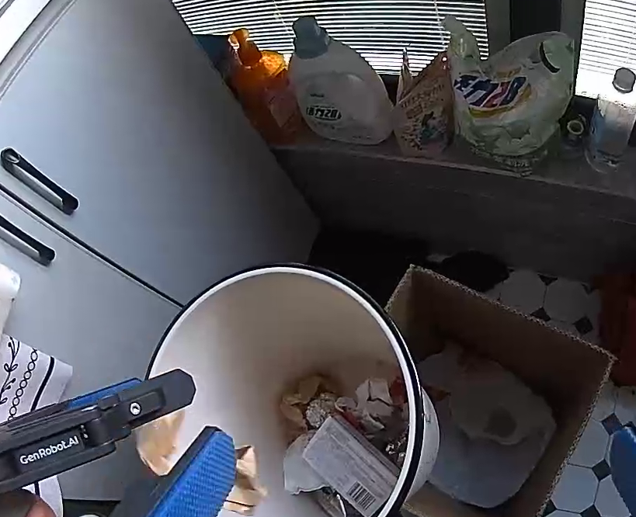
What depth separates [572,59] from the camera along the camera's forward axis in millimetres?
515

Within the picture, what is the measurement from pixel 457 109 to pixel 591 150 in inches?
8.71

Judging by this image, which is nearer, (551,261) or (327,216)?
(551,261)

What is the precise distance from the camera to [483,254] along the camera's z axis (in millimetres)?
1011

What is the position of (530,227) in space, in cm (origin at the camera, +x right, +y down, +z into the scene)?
(39.4, -6.3, 82.9)

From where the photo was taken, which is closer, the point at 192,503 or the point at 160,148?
the point at 192,503

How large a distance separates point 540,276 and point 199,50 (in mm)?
843

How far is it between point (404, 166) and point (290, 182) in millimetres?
265

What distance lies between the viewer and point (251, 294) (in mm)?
415

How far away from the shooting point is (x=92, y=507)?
58.5cm

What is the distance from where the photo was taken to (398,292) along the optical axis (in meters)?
0.617

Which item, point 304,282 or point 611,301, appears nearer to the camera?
point 304,282

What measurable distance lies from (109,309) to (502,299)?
801 millimetres

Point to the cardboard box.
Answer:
[544, 365]

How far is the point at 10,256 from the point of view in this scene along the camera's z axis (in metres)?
0.456

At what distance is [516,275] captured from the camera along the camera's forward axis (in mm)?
1016

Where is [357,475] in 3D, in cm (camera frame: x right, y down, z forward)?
(3.5, 22.8, 46.7)

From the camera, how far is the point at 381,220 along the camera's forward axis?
1022 millimetres
